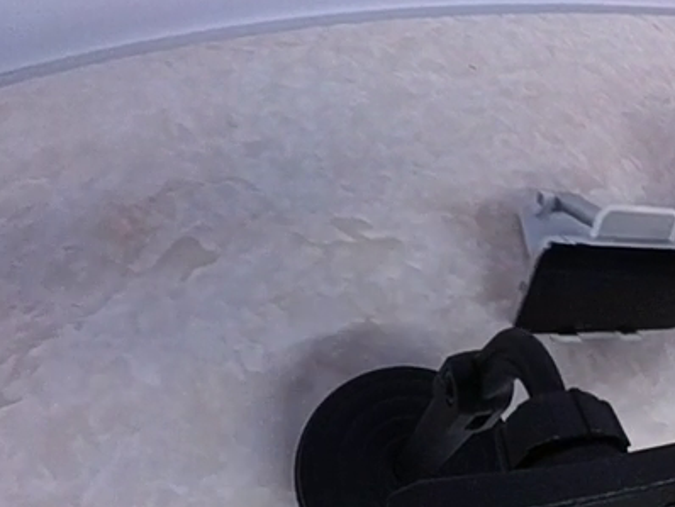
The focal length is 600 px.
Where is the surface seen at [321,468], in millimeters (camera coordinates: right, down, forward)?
(-9, 102, 273)

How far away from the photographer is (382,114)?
0.456m

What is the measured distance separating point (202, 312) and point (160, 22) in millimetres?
269

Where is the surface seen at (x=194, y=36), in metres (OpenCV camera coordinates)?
(-0.128, -0.187, 0.491)

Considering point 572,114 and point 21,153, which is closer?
point 21,153

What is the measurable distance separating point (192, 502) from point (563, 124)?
0.416 m

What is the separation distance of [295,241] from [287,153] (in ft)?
0.238

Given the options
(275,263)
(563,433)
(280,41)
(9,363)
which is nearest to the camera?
(563,433)

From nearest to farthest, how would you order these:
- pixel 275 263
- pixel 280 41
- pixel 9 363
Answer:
pixel 9 363, pixel 275 263, pixel 280 41

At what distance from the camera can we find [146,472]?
1.000 feet

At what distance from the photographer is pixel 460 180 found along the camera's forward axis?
43.6cm

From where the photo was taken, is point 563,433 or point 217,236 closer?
point 563,433

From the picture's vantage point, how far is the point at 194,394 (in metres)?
0.331

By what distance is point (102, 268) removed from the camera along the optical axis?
1.179 feet

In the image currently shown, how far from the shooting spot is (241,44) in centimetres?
47.0

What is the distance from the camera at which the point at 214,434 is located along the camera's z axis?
32.1 cm

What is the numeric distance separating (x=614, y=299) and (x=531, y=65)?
0.269 meters

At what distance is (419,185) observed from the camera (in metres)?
0.428

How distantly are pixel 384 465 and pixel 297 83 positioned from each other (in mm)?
303

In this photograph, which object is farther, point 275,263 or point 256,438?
point 275,263

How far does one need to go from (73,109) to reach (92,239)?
0.383ft

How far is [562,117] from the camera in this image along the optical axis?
49.2cm

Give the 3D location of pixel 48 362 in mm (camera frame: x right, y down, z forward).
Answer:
(-173, 62, 325)
